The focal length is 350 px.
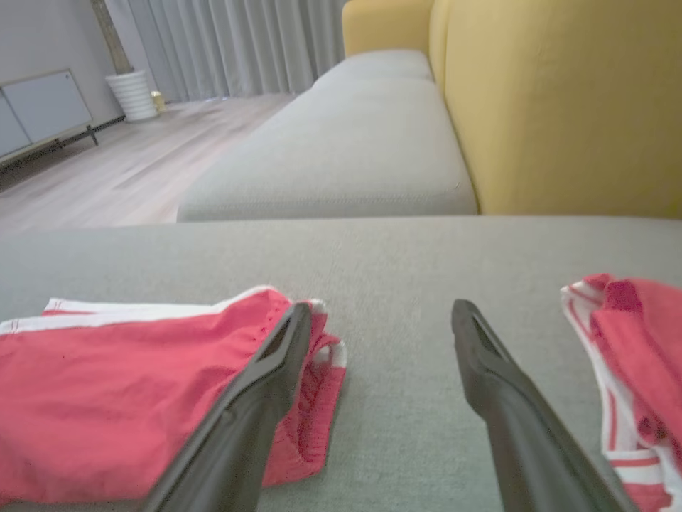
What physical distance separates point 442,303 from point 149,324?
227mm

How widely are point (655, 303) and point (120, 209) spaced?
1840mm

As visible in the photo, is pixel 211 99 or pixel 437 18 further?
pixel 211 99

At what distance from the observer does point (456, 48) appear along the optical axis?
1025mm

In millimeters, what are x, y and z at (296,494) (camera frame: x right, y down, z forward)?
(-24, 129, 181)

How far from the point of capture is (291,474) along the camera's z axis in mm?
175

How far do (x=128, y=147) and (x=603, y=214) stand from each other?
2816 millimetres

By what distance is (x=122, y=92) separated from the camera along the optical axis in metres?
3.168

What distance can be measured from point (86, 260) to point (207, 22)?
3870mm

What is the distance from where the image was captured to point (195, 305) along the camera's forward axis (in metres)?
0.305

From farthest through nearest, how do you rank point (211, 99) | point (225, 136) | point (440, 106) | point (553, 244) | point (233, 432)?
point (211, 99) > point (225, 136) > point (440, 106) > point (553, 244) > point (233, 432)

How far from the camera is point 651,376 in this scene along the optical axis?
16.2 cm

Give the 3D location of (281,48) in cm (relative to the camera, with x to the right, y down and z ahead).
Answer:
(-55.1, -195.9, 350.8)

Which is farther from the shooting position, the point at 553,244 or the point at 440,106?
the point at 440,106

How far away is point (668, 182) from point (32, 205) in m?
2.394

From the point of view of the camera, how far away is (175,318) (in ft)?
0.889

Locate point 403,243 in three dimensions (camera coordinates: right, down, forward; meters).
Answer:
(0.067, -0.013, 0.373)

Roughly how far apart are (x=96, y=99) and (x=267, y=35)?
156.6 cm

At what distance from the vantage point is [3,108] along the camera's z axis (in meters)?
2.076

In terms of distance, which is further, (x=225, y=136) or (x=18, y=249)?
(x=225, y=136)

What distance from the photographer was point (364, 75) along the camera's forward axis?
1.590 meters

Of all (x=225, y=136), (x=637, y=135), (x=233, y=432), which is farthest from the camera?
(x=225, y=136)

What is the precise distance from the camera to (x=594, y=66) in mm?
390
